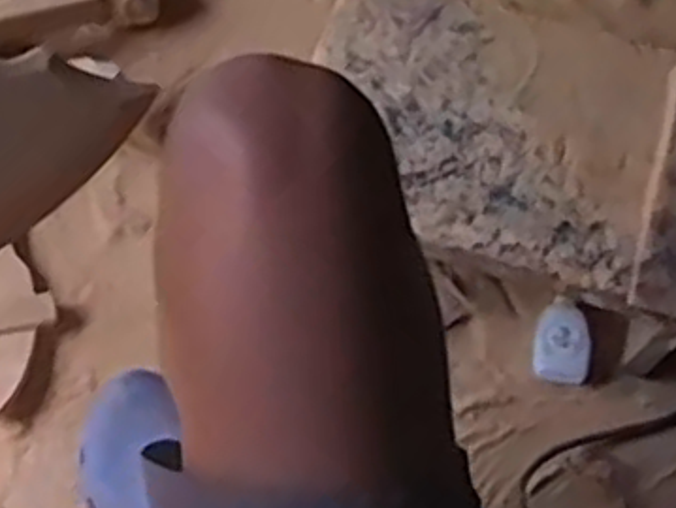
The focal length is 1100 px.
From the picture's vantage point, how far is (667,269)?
2.542 feet

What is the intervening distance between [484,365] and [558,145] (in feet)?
0.659

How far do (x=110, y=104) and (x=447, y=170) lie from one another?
0.388 meters

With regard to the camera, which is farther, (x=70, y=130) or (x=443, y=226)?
(x=443, y=226)

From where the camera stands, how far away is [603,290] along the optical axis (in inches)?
31.26

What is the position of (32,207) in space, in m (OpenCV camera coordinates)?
(-0.132, -0.020, 0.469)

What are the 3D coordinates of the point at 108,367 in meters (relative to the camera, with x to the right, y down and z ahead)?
(-0.190, 0.094, 0.903)

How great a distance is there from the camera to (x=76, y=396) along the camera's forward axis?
88.6 centimetres

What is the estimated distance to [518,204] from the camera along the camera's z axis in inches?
31.75

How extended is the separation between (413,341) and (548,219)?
1.095 ft

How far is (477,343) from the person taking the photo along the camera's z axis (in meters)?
0.926

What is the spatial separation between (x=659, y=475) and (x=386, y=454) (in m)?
0.511

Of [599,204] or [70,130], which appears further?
[599,204]

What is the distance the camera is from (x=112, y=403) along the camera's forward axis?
875 mm

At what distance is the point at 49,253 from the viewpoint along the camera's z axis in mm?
929

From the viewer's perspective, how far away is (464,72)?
850 mm

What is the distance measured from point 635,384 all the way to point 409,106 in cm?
30.3

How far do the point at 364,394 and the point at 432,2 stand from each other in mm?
493

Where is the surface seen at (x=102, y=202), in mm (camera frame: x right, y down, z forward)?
(-206, -45, 953)

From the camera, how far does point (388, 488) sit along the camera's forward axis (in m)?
0.450
